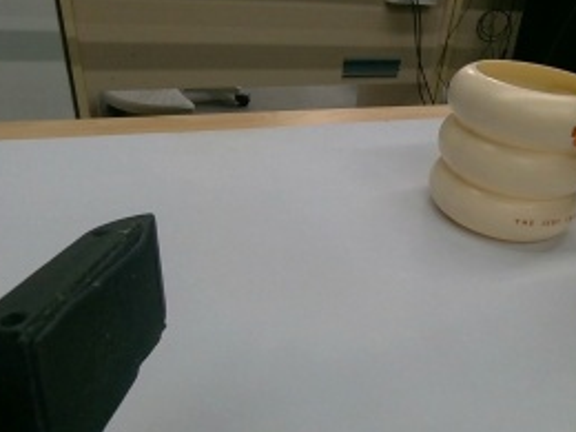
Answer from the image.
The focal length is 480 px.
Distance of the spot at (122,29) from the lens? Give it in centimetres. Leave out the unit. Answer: 132.8
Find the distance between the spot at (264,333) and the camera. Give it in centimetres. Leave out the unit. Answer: 23.0
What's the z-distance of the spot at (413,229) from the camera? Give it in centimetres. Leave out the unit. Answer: 31.5
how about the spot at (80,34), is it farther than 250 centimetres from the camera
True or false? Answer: False.
